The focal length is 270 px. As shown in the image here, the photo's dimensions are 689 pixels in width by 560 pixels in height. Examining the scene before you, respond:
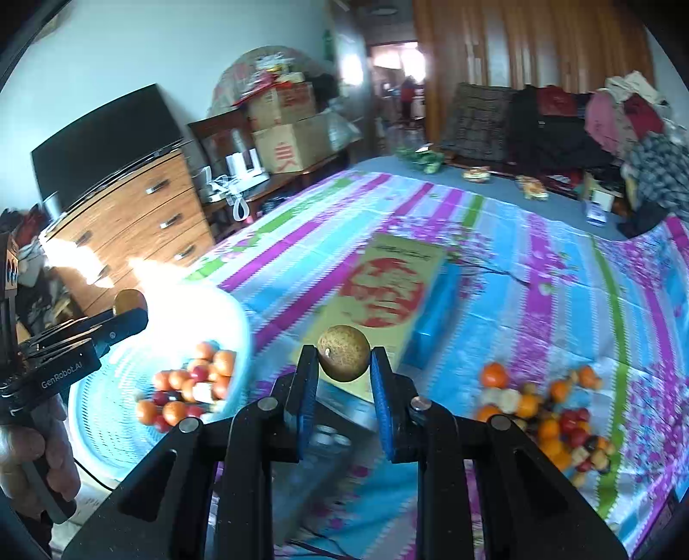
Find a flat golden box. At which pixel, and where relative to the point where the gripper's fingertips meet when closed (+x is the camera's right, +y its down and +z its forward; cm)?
[394, 280], offset (6.7, -4.5, 21.9)

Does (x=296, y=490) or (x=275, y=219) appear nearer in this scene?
(x=296, y=490)

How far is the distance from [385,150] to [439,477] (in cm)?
332.8

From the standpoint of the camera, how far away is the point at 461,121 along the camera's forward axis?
4.715ft

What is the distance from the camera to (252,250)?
67.3 centimetres

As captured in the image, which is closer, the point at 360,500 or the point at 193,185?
the point at 360,500

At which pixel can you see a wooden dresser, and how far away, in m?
(142, 216), 0.886 m

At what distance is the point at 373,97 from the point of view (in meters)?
2.087

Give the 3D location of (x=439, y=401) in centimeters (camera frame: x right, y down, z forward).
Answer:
(13.3, 16.1, 32.9)

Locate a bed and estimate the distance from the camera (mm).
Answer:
(538, 302), 437 mm

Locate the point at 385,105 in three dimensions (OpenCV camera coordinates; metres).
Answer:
(0.414, -1.812, 2.169)

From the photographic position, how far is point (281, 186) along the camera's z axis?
55.89 inches

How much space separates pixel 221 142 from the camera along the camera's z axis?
1.377 metres

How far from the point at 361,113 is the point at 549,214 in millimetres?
1965

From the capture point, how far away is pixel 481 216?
70.6 centimetres

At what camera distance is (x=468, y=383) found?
0.341 meters

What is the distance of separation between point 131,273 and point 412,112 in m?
2.574

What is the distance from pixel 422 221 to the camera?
70.6 centimetres

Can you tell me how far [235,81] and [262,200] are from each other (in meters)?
0.965

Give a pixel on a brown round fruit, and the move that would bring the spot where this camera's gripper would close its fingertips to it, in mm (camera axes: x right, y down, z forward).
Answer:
(343, 353), offset (-1, -7, -16)
